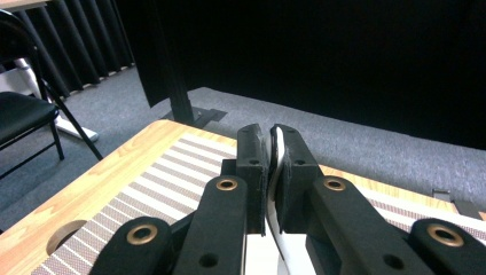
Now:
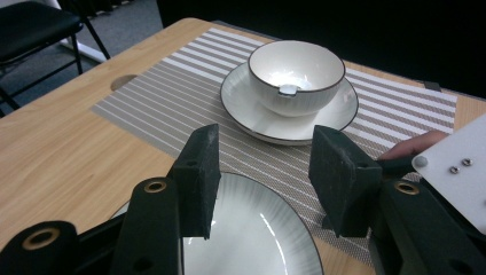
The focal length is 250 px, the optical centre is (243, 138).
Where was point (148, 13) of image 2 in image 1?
[135, 82]
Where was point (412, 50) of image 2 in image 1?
[404, 108]
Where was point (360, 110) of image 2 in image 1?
hidden
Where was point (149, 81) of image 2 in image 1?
[100, 232]
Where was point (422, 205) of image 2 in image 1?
on the gripper
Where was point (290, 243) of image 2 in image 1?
out of view
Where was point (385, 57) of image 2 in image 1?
[378, 115]
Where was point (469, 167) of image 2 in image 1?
out of view
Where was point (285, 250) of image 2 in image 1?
out of view
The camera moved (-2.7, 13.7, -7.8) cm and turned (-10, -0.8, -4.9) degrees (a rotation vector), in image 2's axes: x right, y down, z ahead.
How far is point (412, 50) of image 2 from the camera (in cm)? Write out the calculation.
Match in image 1: (404, 108)
Lens distortion: small
With the camera's turn undone = (404, 108) rotated by (10, 0.8, 4.9) degrees = (418, 77)
Parallax in y = 77 - 50 = 27 px
Pixels from centre = 77 - 138 = -61 px
Depth = (focal length × move down - pixels from centre × move ahead) / parallax = (250 × 13.7 - (-61) × (-7.8)) / 27 = (3425 - 475.8) / 27 = 2949.2 / 27 = 109.2 cm
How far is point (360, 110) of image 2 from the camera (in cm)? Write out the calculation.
Match in image 1: hidden, so can't triangulate
Depth by eye ≈ 35.2 cm
